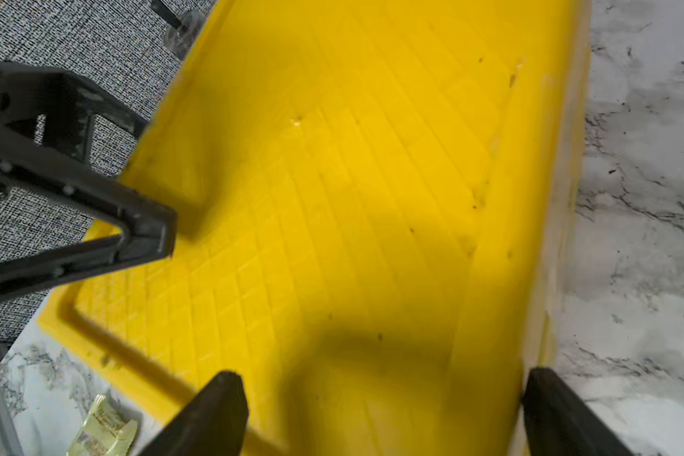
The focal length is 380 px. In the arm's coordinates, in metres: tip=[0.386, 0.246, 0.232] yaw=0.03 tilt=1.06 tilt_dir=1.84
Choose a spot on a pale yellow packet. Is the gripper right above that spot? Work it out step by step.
Pale yellow packet: at (103, 439)
Going straight down, the gripper lands at: (389, 396)
Offset right in the picture ≈ -0.392 m
Offset up in the picture ≈ -0.018 m
Picture right, in the arm's axes = (cos(yaw), sin(yaw)) = (cos(0.03), sin(0.03)) = (1.000, 0.030)
Picture up, in the arm's axes = (-sin(yaw), cos(yaw)) = (-0.030, 1.000)
Move = offset right * picture right + offset up * picture up = -0.392 * (1.000, 0.030) + (-0.018) * (-0.030, 1.000) = (-0.391, -0.030) m
Goal = tip + move = (0.386, 0.246) + (-0.391, -0.030) = (-0.005, 0.216) m
Length of the move = sqrt((-0.391)^2 + (-0.030)^2) = 0.392 m
Lined up (within 0.02 m)? 0.392 >= 0.02, so no
